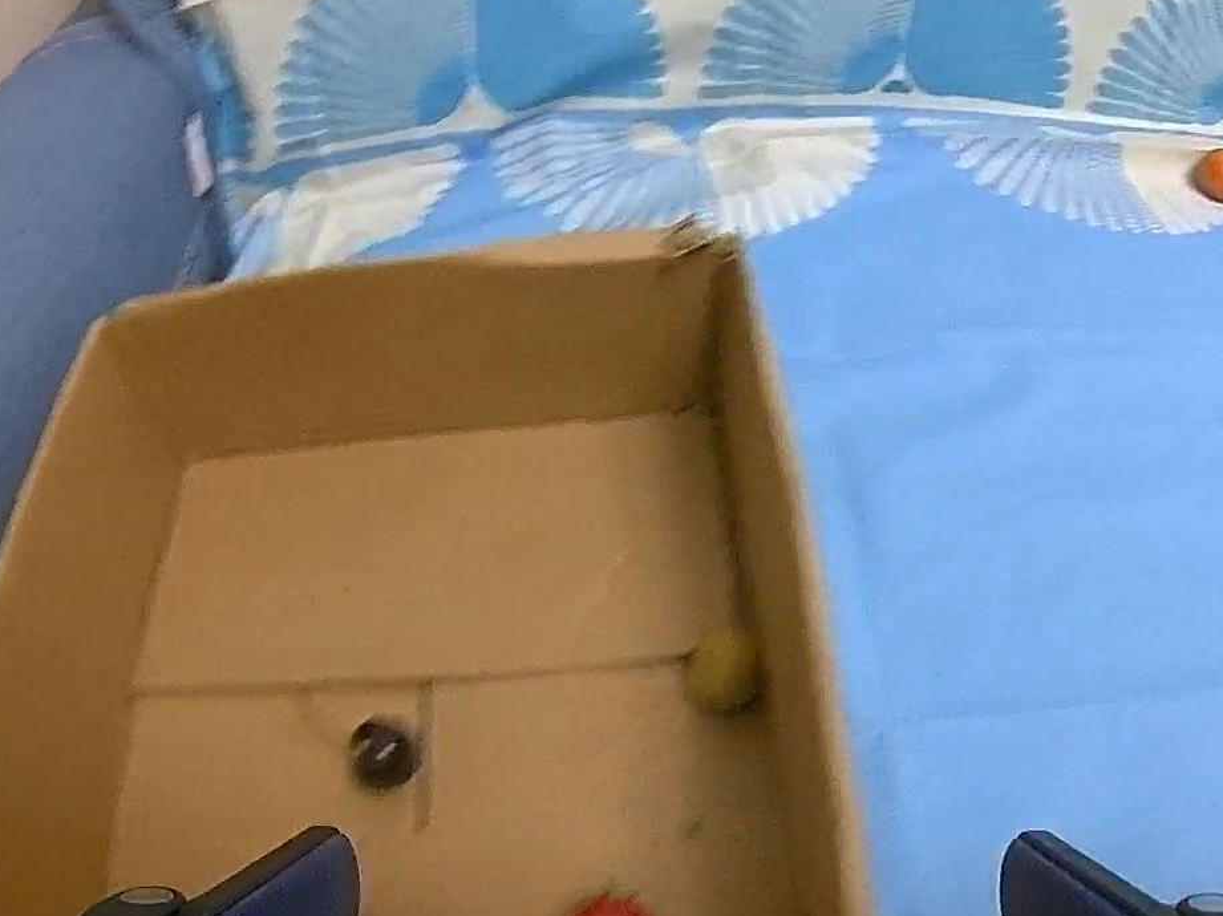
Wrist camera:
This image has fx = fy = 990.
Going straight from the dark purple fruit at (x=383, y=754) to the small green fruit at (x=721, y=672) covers thirteen centimetres.
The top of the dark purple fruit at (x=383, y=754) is five centimetres above the work surface.
